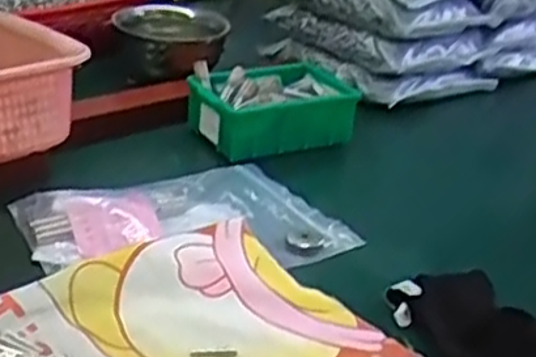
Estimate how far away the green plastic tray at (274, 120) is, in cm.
84.3
